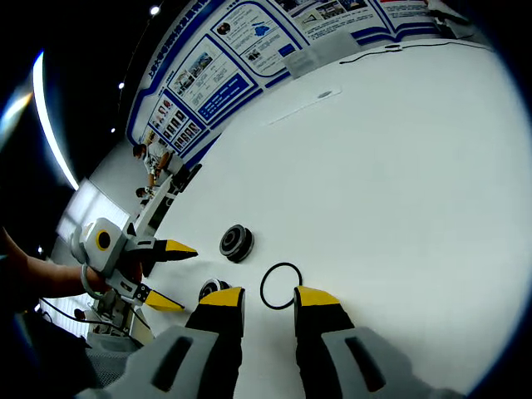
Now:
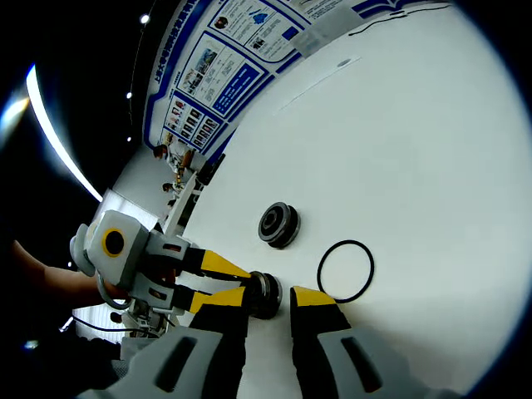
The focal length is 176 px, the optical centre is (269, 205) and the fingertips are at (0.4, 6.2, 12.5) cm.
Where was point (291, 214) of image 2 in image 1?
[246, 235]
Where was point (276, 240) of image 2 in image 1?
[232, 256]
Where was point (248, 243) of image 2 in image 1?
[211, 254]
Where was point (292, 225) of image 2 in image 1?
[246, 245]
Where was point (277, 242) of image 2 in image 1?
[233, 257]
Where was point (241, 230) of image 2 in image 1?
[206, 241]
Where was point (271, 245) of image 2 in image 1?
[229, 259]
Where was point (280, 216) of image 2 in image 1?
[237, 236]
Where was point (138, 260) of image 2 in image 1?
[118, 257]
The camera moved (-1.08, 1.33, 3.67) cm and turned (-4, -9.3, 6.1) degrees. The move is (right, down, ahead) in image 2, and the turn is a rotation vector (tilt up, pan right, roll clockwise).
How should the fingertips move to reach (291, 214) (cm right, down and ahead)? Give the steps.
Match in image 1: (246, 235)
Lens distortion: small
Without the rotation = (246, 235) rotated by (4, 9.3, -6.1) degrees = (277, 223)
Disparity in x = 277 - 291 = -14 px
Pixels from centre = 277 - 269 = 8 px
Depth = (focal length * move right - pixels from centre * move ahead) / disparity = (176 * (-1.08) - 8 * 3.67) / (-14) = (-190.08 - 29.36) / (-14) = -219.44 / (-14) = 15.7 cm
Right of the camera = (x - centre x) * depth / focal length = (291 - 269) * 15.7 / 176 = 2.0 cm
Down from the camera = (y - centre y) * depth / focal length = (214 - 205) * 15.7 / 176 = 0.8 cm
From the fingertips = (right, down, depth) - fingertips = (2.0, 0.8, 15.7) - (0.4, 6.2, 12.5) = (1.6, -5.4, 3.2) cm
If I closed now, would that point be between the fingertips? no
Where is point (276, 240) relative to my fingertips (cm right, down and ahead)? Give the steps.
Match in image 1: (232, 256)
Lens distortion: too large to triangulate
Depth by eye ~ 15.5 cm
Right of the camera = (x - centre x) * depth / focal length = (276 - 269) * 15.5 / 176 = 0.6 cm
Down from the camera = (y - centre y) * depth / focal length = (240 - 205) * 15.5 / 176 = 3.1 cm
From the fingertips = (right, down, depth) - fingertips = (0.6, 3.1, 15.5) - (0.4, 6.2, 12.5) = (0.2, -3.1, 3.0) cm
If I closed now, would that point be between the fingertips? no
